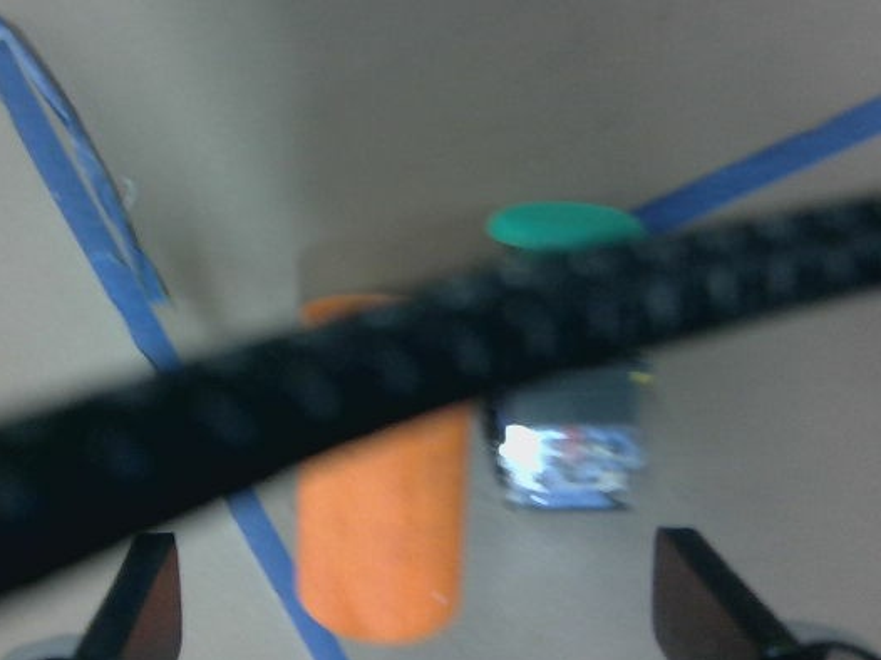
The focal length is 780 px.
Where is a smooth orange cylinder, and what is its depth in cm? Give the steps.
Position in the image: (384, 498)
Endpoints: (298, 518), (465, 525)
Apparent size = √((465 − 298)² + (525 − 518)²) = 167 px
True size ≈ 4.5 cm
Distance = focal length × true size / apparent size = 780 × 4.5 / 167 = 21.0 cm
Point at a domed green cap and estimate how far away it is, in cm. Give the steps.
Position in the image: (551, 225)
Endpoints: (486, 227), (644, 227)
Apparent size = 644 − 486 = 158 px
True size ≈ 4.2 cm
Distance = focal length × true size / apparent size = 780 × 4.2 / 158 = 20.7 cm
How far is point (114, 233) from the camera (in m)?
0.226
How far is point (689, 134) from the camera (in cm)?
21.6
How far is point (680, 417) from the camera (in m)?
0.232
